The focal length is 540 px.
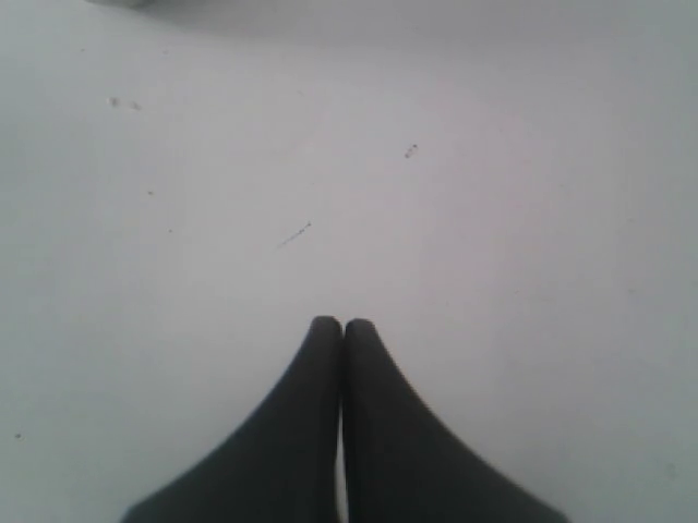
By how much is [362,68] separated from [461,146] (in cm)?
6.5

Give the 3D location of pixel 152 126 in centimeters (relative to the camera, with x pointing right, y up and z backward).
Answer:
(-9.7, 5.6, -26.9)

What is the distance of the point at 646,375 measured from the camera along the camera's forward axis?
237mm

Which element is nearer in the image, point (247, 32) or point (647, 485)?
point (647, 485)

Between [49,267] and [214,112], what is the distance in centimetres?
10.7

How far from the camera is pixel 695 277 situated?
0.811ft

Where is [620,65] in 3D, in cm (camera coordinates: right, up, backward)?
(13.7, 8.8, -27.4)

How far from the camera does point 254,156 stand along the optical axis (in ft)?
0.868

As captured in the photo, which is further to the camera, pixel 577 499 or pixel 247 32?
pixel 247 32

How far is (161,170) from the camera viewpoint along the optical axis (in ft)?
0.865

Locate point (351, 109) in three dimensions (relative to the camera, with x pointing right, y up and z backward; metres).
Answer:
(0.002, 0.066, -0.270)

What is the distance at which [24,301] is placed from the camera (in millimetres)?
249

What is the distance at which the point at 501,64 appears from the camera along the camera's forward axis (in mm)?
275

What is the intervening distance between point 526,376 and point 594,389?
0.030 metres

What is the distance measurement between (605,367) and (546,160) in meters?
0.099

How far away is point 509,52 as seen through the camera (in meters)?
0.277

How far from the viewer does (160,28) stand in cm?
28.3

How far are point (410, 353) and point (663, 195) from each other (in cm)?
14.2

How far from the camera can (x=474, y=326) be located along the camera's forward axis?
24.3 centimetres
